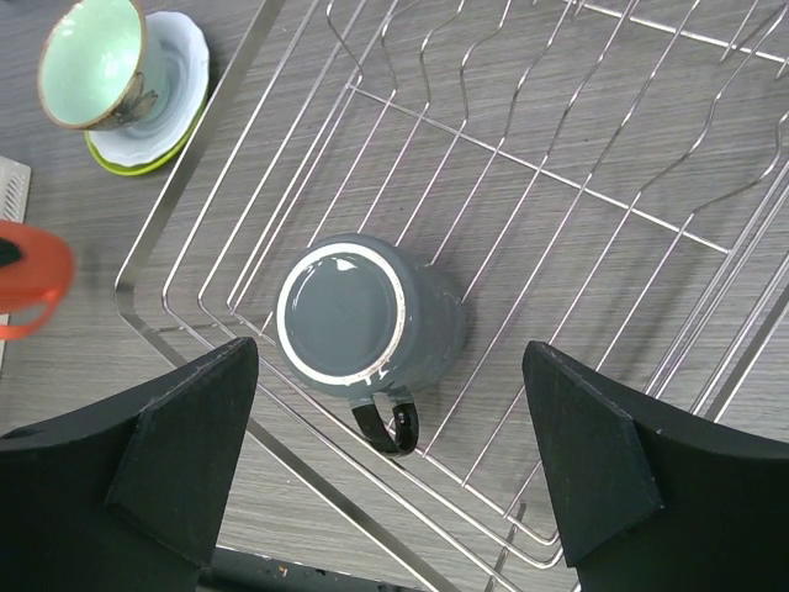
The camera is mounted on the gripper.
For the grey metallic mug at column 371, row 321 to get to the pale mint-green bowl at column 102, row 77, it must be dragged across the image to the left.
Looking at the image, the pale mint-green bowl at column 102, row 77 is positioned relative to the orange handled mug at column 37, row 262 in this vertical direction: up.
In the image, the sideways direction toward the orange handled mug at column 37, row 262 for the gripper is left.
